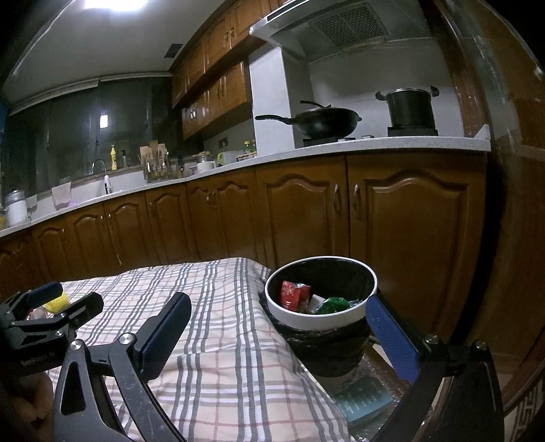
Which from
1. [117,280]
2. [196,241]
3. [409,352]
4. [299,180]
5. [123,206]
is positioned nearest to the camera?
[409,352]

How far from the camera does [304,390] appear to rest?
0.186 m

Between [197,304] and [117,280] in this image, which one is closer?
[197,304]

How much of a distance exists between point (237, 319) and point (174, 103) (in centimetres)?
243.3

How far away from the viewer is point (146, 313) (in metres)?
0.338

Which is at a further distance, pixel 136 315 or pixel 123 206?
pixel 123 206

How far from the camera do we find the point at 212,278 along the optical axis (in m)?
0.461

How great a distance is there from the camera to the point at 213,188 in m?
1.257

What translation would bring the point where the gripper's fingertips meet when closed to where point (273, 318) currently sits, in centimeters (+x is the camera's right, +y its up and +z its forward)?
(-0.8, -10.0, 19.2)

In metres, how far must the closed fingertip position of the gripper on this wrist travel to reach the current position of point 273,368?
0.143

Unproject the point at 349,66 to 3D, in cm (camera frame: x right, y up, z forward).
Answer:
(44.1, 102.7, 91.9)

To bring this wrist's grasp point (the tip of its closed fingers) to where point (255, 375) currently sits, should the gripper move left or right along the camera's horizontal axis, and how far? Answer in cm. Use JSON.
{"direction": "left", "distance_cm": 2.5}

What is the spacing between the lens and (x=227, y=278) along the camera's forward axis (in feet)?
1.465

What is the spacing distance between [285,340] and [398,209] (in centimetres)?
49.5

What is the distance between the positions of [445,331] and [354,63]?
4.702ft

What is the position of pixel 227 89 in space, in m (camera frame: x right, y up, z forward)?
(-0.380, 1.118, 1.303)

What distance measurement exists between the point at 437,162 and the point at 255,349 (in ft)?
1.981

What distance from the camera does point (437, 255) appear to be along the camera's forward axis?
0.489 m

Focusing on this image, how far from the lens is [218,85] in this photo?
1.364m

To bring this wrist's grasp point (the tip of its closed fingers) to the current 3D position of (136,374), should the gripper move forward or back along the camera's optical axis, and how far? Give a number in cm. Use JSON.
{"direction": "back", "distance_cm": 8.3}

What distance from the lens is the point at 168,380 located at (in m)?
0.187

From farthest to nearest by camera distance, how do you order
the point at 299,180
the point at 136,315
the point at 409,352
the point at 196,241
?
the point at 196,241
the point at 299,180
the point at 136,315
the point at 409,352

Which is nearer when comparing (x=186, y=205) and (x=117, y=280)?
(x=117, y=280)

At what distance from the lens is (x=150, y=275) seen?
495mm

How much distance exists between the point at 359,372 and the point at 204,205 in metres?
1.338

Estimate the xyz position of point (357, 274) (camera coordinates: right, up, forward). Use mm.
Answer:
(162, -81, 397)

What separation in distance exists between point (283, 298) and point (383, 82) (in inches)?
48.02
